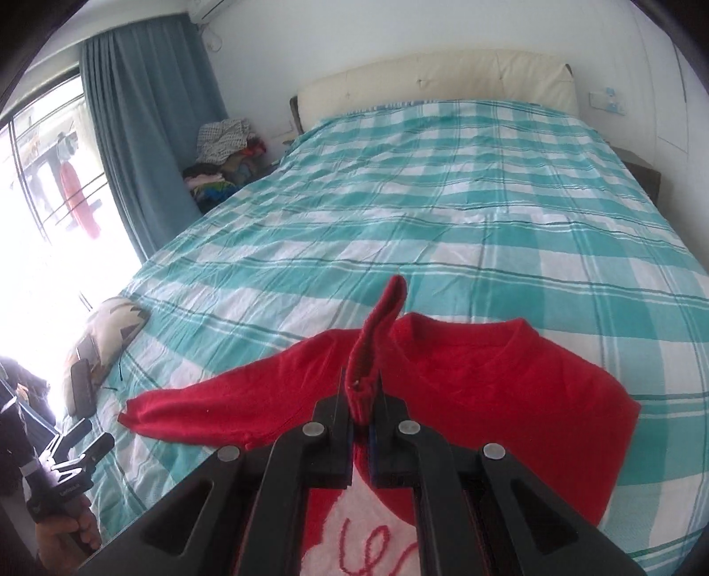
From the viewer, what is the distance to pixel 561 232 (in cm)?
37.4

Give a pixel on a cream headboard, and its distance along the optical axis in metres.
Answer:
(439,80), 0.965 metres

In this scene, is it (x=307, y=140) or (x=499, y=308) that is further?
(x=307, y=140)

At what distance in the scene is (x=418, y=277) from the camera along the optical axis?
38.3 cm

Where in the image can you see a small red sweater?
(510, 386)

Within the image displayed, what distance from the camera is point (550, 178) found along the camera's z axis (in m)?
0.56

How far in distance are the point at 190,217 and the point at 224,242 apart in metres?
1.25

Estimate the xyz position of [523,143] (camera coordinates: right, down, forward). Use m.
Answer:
(0.635, -0.620, 0.767)

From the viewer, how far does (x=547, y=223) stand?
404mm

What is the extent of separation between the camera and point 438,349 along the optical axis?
0.938 ft

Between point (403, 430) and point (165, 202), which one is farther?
point (165, 202)

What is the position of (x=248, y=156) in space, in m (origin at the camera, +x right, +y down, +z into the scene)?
(-0.867, -1.175, 1.801)

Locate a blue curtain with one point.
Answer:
(146, 133)

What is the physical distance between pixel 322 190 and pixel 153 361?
2.325 feet

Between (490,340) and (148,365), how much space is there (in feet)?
1.94

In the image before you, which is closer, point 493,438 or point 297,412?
point 493,438

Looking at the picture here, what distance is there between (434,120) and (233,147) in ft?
5.02

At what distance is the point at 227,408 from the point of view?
0.992ft

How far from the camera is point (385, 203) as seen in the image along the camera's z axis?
25.71 inches

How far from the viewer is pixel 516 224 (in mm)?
430
